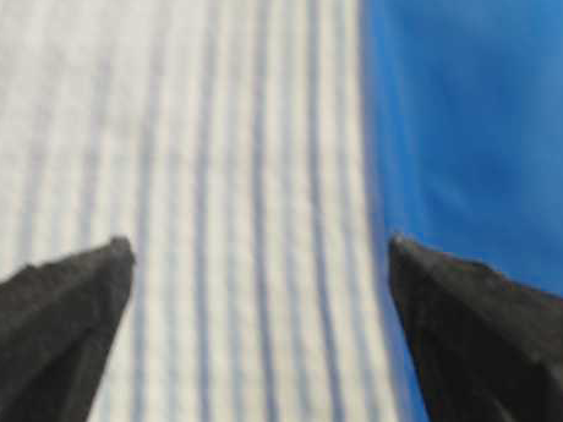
[request] what's the real distance the towel at pixel x=182, y=184 to pixel x=217, y=301
A rough figure will do.
[reply] roughly 7 centimeters
[request] Need depth of the towel at pixel x=182, y=184 from the camera. A rough figure will do.
[reply] roughly 38 centimeters
[request] For pixel x=264, y=410 and pixel x=333, y=14, whose distance to the camera is larger?
[reply] pixel x=333, y=14
